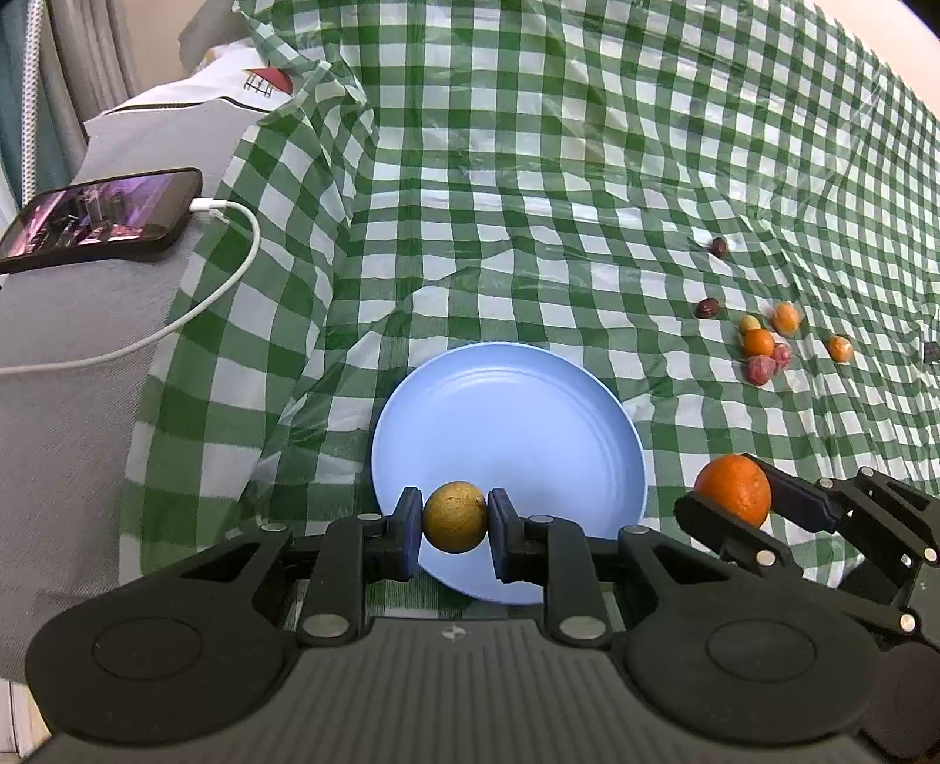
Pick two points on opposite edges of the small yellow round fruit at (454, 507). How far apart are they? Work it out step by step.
Actual size ≈ 2.2 cm
Edges: (454, 481), (454, 553)
Size in the image = 553 − 481 = 72 px
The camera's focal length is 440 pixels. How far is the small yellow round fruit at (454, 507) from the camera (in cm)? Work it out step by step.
Distance from the camera = focal length × actual size ÷ size in the image = 440 × 2.2 ÷ 72 = 13.4 cm
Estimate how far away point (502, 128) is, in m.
0.493
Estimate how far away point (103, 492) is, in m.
0.141
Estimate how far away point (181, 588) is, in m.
0.060
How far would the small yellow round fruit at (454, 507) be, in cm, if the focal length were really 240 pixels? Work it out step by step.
Distance from the camera = focal length × actual size ÷ size in the image = 240 × 2.2 ÷ 72 = 7.3 cm
